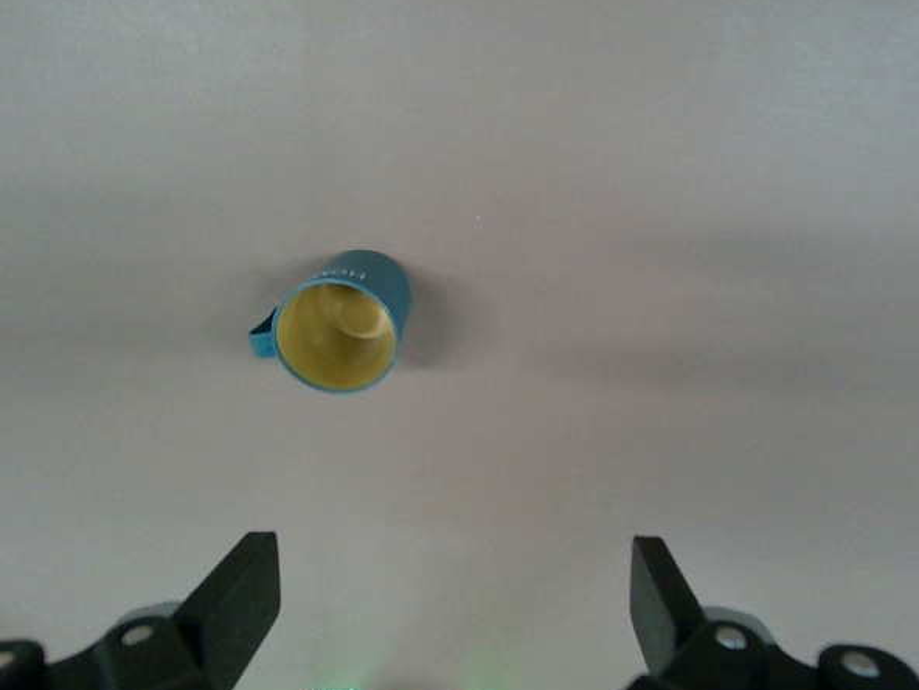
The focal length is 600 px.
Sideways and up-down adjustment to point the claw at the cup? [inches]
4.8 inches left and 0.8 inches up.

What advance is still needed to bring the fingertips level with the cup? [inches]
12.8 inches.

